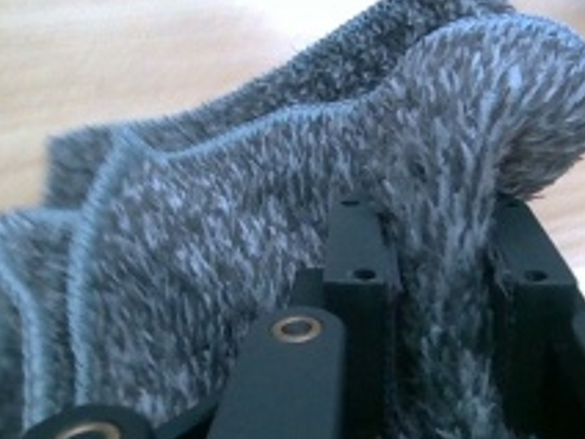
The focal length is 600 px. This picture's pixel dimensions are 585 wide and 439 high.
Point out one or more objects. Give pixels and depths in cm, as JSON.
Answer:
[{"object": "cloth", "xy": [285, 180], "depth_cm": 13.6}]

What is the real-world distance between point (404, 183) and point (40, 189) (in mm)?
113

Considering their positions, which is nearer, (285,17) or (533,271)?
(533,271)

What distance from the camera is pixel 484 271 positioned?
89 mm

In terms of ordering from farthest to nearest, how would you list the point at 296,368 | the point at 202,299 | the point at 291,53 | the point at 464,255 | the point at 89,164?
the point at 291,53, the point at 89,164, the point at 202,299, the point at 464,255, the point at 296,368

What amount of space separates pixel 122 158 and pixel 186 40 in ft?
0.221

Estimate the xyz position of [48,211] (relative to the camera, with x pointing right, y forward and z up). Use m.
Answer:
(-0.057, 0.154, 0.002)

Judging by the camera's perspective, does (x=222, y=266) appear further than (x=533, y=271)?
Yes

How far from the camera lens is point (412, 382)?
3.41 inches

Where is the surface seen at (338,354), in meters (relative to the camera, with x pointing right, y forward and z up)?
(0.006, 0.071, -0.016)

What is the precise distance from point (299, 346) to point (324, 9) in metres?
0.174

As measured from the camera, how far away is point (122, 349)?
0.119 meters

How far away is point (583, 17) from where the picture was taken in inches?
8.64

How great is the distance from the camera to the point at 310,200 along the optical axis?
13.0 cm

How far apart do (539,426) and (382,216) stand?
0.136ft

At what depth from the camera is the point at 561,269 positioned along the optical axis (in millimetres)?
81

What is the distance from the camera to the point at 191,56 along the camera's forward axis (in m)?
0.205

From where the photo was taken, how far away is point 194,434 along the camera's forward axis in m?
0.075
